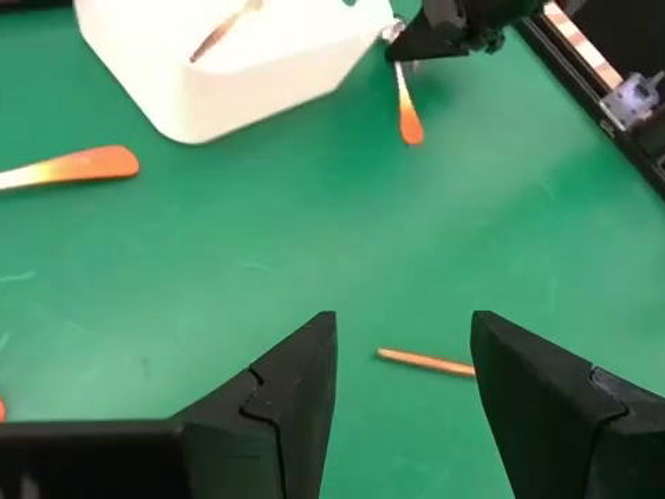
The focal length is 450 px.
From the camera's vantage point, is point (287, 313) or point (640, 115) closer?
point (287, 313)

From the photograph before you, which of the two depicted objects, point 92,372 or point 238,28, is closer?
point 92,372

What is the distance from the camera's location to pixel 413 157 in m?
0.412

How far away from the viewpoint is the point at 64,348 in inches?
9.49

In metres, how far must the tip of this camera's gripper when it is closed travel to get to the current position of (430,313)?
0.242

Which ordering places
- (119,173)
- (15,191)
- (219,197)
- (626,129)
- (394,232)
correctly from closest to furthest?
(15,191), (119,173), (219,197), (394,232), (626,129)

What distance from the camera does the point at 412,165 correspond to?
40.7 cm

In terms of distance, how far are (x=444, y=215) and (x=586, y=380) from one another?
33.7 centimetres

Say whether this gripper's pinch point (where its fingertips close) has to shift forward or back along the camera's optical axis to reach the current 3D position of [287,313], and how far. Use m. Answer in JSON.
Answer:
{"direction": "forward", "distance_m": 0.189}

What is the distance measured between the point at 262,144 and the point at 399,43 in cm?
19.0

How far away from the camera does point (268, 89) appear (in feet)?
1.031

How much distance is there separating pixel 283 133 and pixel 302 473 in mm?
319

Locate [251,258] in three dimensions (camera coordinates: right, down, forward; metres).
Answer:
(-0.053, 0.006, 0.305)

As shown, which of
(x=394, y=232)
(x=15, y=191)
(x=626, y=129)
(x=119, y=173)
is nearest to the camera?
(x=15, y=191)

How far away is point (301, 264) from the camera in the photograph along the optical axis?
31.7 centimetres

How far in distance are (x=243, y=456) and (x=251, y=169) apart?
0.996ft

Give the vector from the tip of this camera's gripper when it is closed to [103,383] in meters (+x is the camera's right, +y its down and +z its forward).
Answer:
(-0.137, 0.050, 0.133)

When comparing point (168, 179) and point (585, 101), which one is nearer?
point (168, 179)

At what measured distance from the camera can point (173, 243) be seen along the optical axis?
0.289 metres

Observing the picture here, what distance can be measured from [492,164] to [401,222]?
0.505 ft

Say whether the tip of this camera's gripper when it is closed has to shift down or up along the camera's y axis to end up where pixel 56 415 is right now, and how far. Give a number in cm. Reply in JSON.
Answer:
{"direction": "down", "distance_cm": 6.1}

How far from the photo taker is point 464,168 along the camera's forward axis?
0.436 metres

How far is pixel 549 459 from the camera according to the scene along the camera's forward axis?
0.069 m

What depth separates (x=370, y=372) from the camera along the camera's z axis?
0.301m

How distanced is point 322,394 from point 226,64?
0.746 ft

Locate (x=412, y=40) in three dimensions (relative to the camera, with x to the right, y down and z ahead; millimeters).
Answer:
(76, -199, 424)

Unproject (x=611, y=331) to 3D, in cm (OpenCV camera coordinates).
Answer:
(27.2, 8.0, 41.7)
